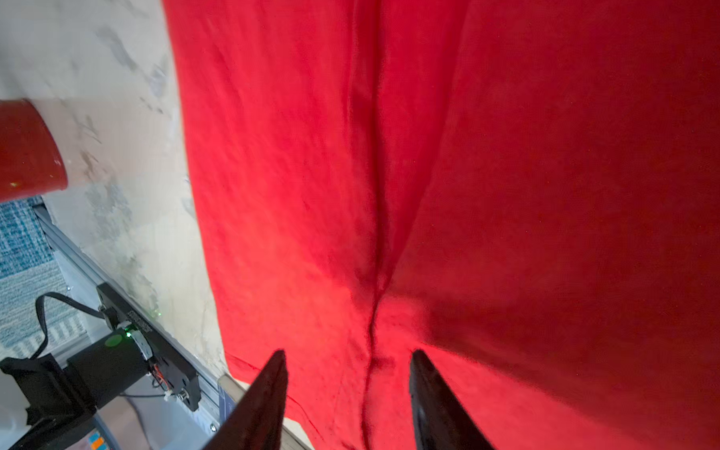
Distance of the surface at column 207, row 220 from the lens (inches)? About 6.2 in.
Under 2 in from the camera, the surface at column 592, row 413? Nope.
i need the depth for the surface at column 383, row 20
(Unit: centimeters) About 7.3 cm.
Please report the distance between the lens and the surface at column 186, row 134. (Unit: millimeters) About 139 mm.
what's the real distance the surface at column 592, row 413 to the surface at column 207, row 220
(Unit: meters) About 0.188 m.
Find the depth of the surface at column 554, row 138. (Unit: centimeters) About 6.7 cm.
